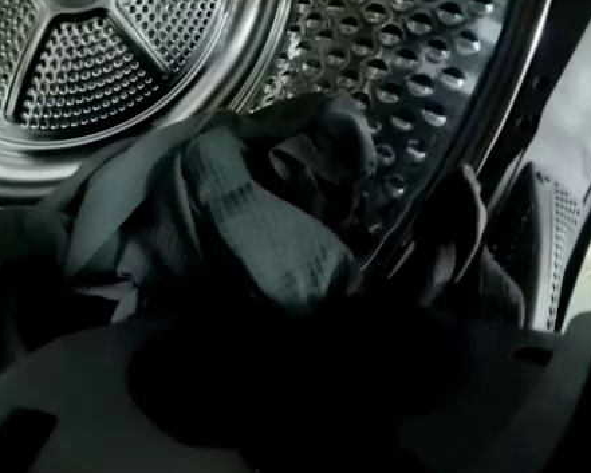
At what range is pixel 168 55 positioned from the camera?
17.7 cm

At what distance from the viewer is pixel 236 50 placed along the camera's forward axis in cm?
22.0

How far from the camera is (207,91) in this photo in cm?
24.3

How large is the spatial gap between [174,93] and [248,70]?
121 millimetres

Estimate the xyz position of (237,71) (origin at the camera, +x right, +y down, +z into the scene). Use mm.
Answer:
(-93, -252, 243)

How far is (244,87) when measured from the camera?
265 millimetres

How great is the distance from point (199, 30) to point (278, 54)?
133mm

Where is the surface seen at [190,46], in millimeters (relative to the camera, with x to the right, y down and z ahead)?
(-151, -257, 186)

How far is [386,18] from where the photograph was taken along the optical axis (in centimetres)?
14.4

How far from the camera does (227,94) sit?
10.09 inches

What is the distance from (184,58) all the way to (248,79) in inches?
4.16

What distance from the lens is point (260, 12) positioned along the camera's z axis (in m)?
0.19

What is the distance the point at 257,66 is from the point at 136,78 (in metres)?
0.19

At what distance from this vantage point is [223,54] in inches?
8.58

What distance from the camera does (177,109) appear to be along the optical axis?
9.34 inches

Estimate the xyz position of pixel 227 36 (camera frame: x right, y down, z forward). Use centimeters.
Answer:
(-10.5, -28.9, 20.1)
